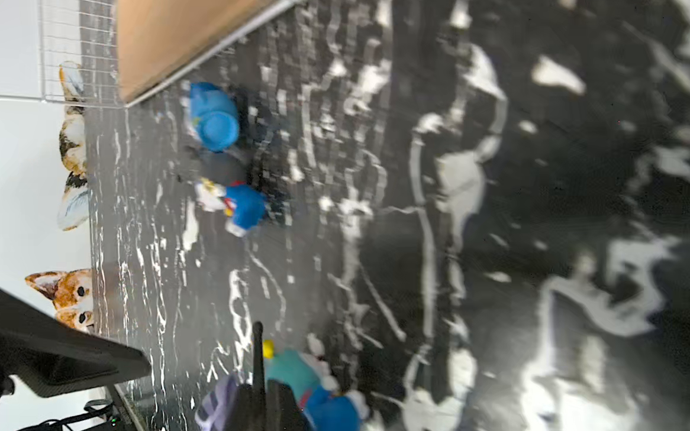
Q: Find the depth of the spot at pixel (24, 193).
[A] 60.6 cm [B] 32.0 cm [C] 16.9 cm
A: [A]
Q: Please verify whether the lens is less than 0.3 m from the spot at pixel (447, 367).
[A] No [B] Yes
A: [B]
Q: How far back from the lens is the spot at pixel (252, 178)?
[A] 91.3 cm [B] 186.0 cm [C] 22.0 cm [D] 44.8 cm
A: [C]
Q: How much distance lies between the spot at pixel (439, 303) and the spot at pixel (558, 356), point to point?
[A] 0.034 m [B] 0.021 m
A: [A]
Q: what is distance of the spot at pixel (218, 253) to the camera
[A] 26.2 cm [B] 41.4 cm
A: [A]
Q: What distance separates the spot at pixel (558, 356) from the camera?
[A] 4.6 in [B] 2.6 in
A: [A]
